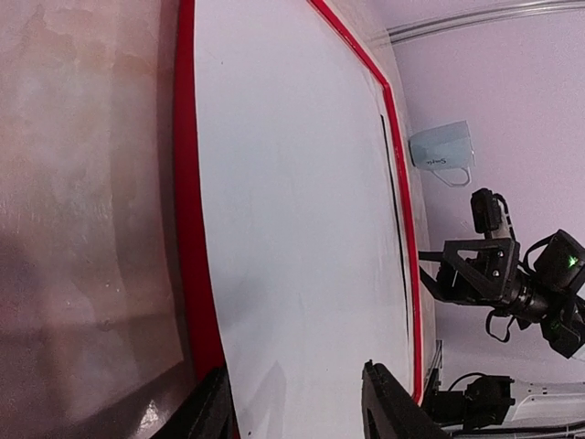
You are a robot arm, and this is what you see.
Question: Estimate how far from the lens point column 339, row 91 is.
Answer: Roughly 25.0 centimetres from the viewpoint.

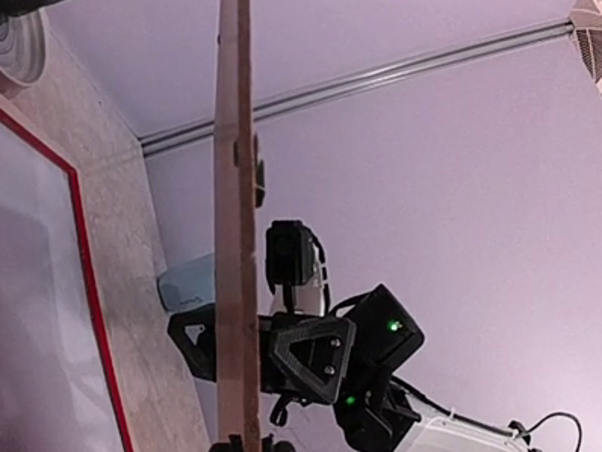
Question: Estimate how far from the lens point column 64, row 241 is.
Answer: Roughly 47.2 centimetres from the viewpoint.

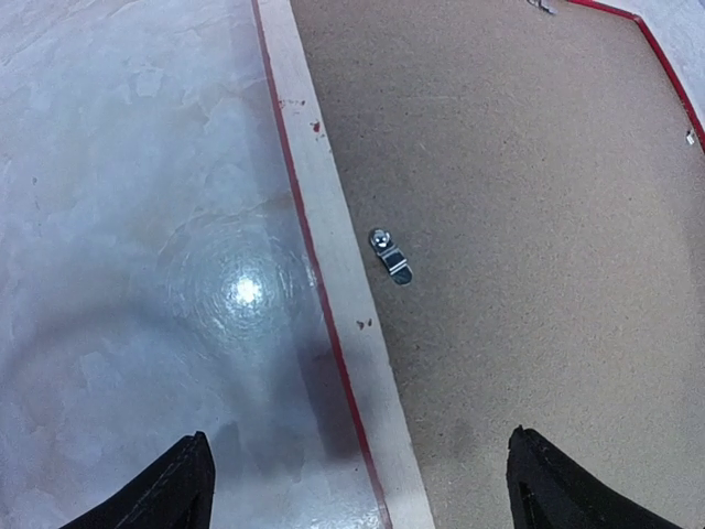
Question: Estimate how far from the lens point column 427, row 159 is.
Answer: Roughly 15.8 centimetres from the viewpoint.

